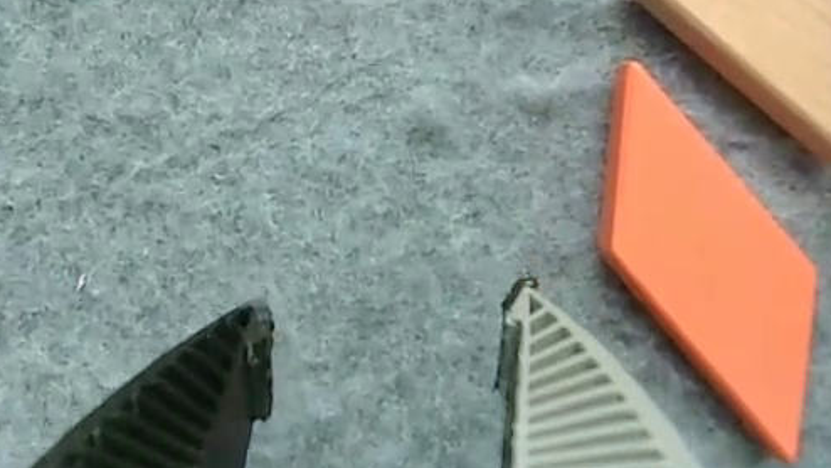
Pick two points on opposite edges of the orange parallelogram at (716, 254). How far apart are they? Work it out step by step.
Actual size ≈ 2.6 cm
Edges: (650, 312), (768, 211)
Size in the image = sqrt((768 - 650)^2 + (312 - 211)^2) = 155 px
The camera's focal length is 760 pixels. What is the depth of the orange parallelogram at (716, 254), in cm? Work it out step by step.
Distance = focal length * actual size / size in the image = 760 * 2.6 / 155 = 12.7 cm
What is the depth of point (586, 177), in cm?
14.2
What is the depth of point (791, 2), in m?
0.13
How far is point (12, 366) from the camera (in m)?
0.16
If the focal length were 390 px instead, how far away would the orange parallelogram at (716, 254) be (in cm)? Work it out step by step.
Distance = focal length * actual size / size in the image = 390 * 2.6 / 155 = 6.5 cm
